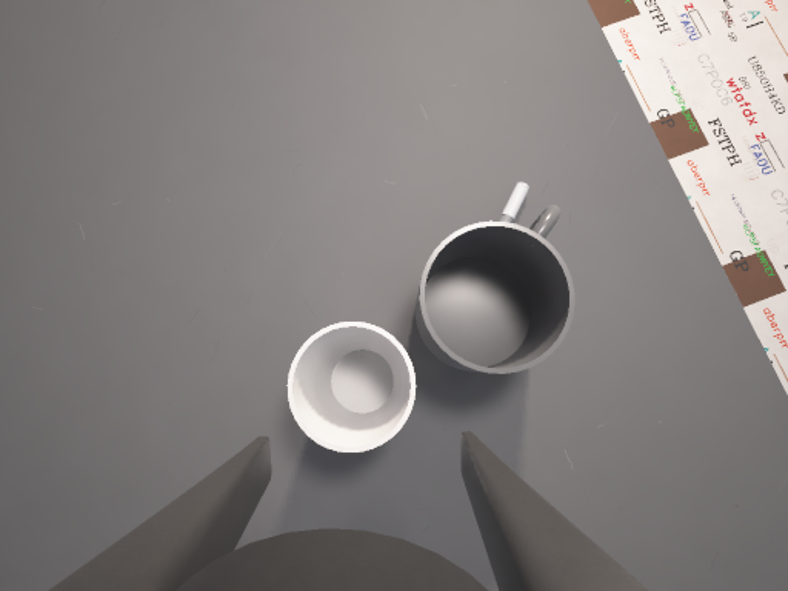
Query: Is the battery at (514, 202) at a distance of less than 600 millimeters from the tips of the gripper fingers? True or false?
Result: true
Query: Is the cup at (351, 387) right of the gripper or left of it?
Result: left
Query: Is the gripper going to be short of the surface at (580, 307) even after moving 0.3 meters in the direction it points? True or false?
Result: false
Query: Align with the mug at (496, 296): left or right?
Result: right
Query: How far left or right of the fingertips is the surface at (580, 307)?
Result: right 0.156 meters
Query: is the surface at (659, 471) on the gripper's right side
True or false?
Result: true
